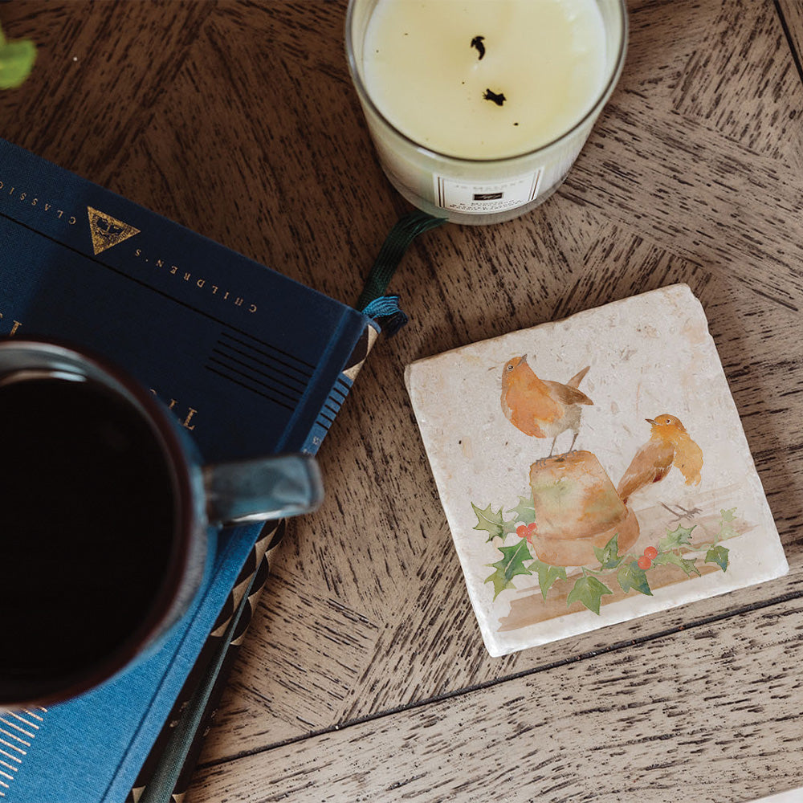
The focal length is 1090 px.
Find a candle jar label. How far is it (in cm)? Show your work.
Pixel: (487, 193)
Endpoints: (435, 197), (538, 189)
Apparent size = sqrt((538 - 435)**2 + (197 - 189)**2) = 103 px
Real size ~ 3.3 cm
Depth = focal length * real size / apparent size = 1090 * 3.3 / 103 = 34.9 cm
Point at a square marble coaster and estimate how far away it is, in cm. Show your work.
Pixel: (594, 470)
Endpoints: (408, 387), (784, 557)
Apparent size = sqrt((784 - 408)**2 + (557 - 387)**2) = 413 px
Real size ~ 14.0 cm
Depth = focal length * real size / apparent size = 1090 * 14.0 / 413 = 36.9 cm
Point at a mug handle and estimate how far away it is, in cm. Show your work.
Pixel: (261, 488)
Endpoints: (206, 496), (320, 480)
Apparent size = sqrt((320 - 206)**2 + (496 - 480)**2) = 115 px
Real size ~ 3.0 cm
Depth = focal length * real size / apparent size = 1090 * 3.0 / 115 = 28.4 cm
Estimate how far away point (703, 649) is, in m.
0.37
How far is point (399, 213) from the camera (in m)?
0.38
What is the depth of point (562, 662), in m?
0.37
